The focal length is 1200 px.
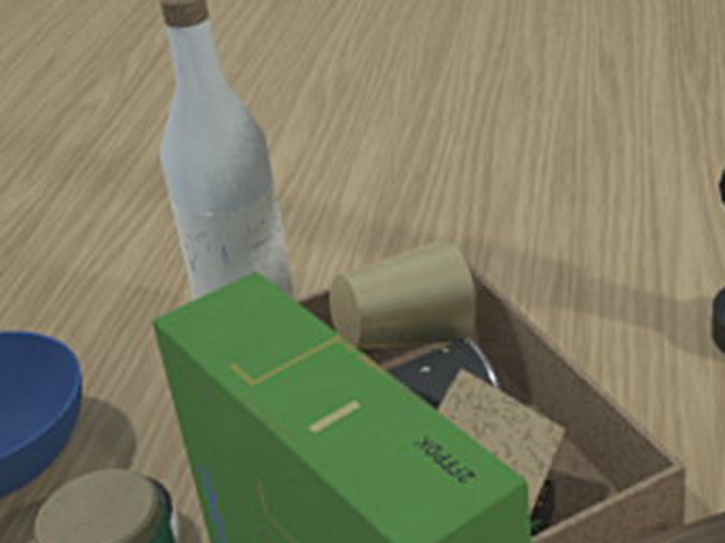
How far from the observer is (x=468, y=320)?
85.4 centimetres

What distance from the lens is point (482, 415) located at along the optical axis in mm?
776

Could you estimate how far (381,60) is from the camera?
56.10 inches

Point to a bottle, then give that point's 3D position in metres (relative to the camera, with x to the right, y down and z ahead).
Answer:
[216, 163], at (-0.101, -0.076, 0.860)

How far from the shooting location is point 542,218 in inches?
43.30

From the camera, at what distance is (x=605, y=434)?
794 mm

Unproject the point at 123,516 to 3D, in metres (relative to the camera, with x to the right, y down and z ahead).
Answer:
(-0.124, 0.128, 0.664)

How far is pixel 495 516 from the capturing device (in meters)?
0.449

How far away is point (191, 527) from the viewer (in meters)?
0.840

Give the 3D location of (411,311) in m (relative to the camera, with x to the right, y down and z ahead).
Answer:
(0.034, 0.028, 0.838)

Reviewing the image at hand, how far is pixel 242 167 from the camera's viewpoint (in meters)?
0.869
